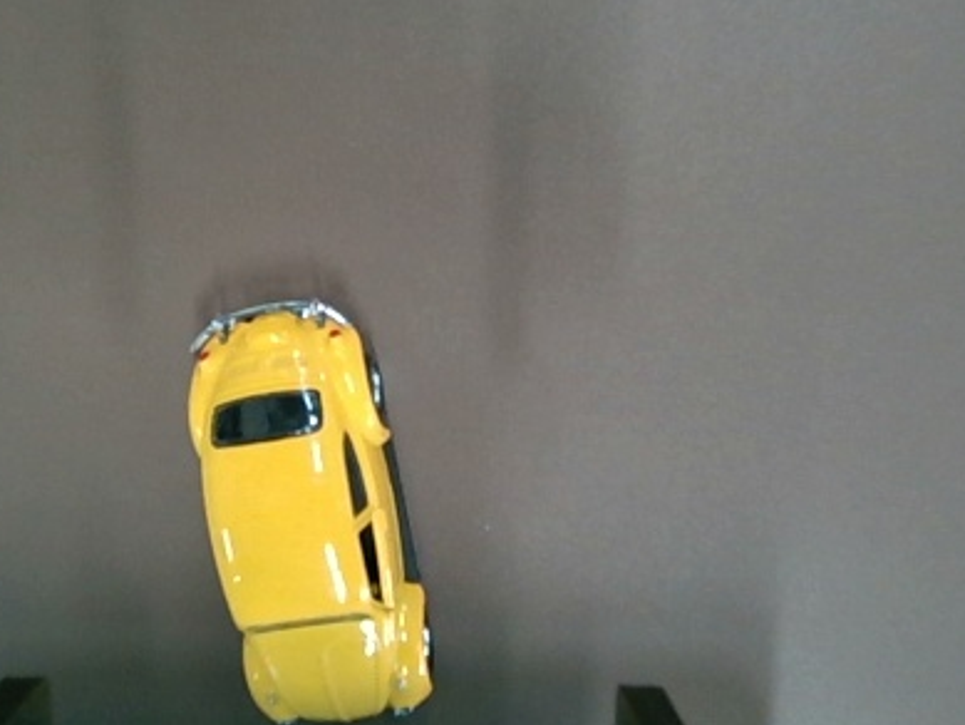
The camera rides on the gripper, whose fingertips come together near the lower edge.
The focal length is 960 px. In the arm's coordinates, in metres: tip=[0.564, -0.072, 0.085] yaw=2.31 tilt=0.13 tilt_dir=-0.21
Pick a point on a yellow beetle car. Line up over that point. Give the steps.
Yellow beetle car: at (313, 552)
Going straight down, the gripper lands at: (386, 553)
Offset right in the image ≈ -0.016 m
Offset up in the image ≈ 0.005 m
Image right, in the arm's axes = (cos(yaw), sin(yaw)) = (cos(2.31), sin(2.31)) = (-0.674, 0.739)
Image up, in the arm's axes = (-sin(yaw), cos(yaw)) = (-0.739, -0.674)
Move = offset right × image right + offset up × image up = -0.016 × (-0.674, 0.739) + 0.005 × (-0.739, -0.674) = (0.007, -0.015) m
Target = tip + move = (0.564, -0.072) + (0.007, -0.015) = (0.571, -0.087) m
Distance to move = √(0.007² + (-0.015)²) = 0.017 m
Lined up before the move (within 0.02 m)? 0.017 < 0.02, so yes
